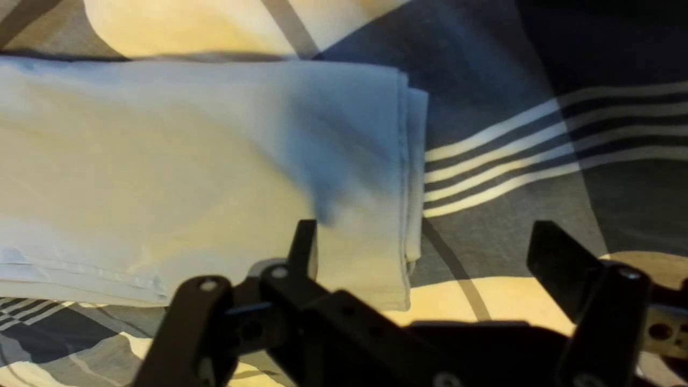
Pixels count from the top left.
Point column 302, row 65 nearer to the lens than point column 553, row 309? True or false?
Answer: True.
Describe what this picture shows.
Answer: A folded pale cloth lies on a patterned fabric in dark, grey and yellowish tones, with a black gripper visible along the bottom of the view.
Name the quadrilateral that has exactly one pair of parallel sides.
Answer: It is called a trapezoid, or a trapezium in British English.
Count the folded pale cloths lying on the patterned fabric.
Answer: Just one
Please tell me whether point column 199, row 110 or point column 649, row 279 is farther from the camera. Tell me briefly.
Answer: That's point column 199, row 110.
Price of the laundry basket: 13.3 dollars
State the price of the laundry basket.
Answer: 13.3 dollars
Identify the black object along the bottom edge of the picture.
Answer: It is a robotic gripper with two dark jaws.
Point column 21, row 229 closer than the cloth near column 214, row 172? True or false?
Answer: False.
